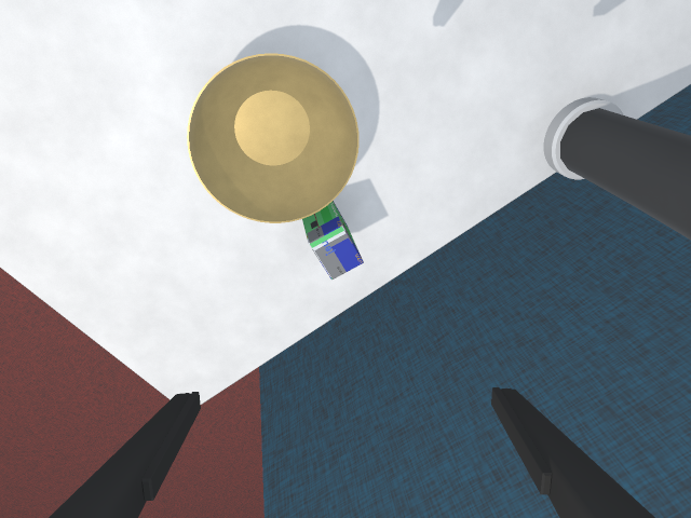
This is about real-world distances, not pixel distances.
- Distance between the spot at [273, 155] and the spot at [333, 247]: 0.120 metres
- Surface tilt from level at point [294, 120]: 0 deg
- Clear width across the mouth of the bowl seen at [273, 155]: 0.149 metres
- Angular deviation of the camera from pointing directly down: 30 deg
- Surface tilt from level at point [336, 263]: 0 deg
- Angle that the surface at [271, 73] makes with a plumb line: 39 deg
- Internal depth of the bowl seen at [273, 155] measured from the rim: 0.062 metres
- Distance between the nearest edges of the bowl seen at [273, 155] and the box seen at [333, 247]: 0.013 metres
